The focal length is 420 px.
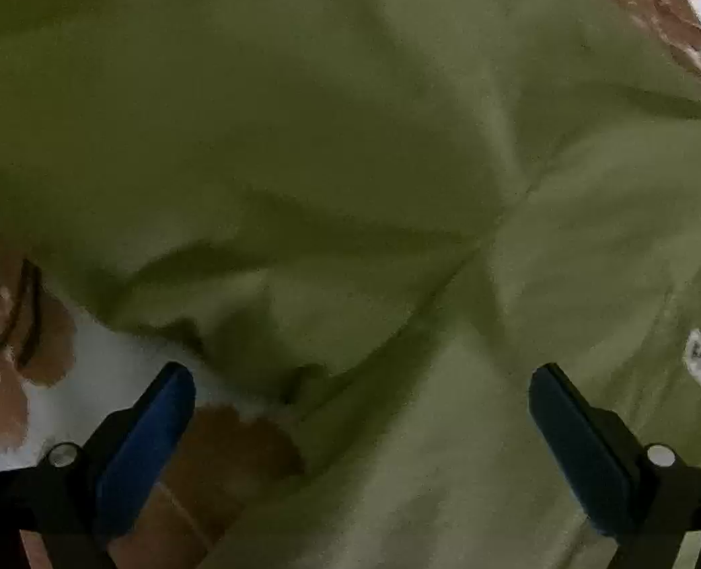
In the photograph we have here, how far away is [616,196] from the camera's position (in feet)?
0.451

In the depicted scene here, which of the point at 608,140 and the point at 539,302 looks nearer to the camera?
the point at 539,302

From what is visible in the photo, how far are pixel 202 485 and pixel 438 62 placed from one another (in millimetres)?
168

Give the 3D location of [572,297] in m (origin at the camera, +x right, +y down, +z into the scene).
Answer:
(0.073, 0.005, 0.123)

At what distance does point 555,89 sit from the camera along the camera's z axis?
5.81 inches

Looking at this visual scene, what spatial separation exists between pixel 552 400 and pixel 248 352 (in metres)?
0.086

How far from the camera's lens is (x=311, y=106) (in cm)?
13.1

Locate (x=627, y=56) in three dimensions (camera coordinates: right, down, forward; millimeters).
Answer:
(153, -124, 165)

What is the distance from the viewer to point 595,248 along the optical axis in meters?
0.131

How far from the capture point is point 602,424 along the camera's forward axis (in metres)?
0.077

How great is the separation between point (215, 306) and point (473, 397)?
0.078 m

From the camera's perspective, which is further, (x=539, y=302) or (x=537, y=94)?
(x=537, y=94)

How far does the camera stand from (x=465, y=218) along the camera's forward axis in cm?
12.7

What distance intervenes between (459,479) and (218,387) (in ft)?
0.255

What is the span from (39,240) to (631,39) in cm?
31.6

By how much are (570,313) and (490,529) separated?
73 mm

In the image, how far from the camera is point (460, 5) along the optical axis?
0.148 meters

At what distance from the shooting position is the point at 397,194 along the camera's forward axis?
0.417 feet

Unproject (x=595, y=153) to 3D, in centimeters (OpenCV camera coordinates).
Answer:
(9.9, -5.2, 14.1)

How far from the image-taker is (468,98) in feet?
0.444
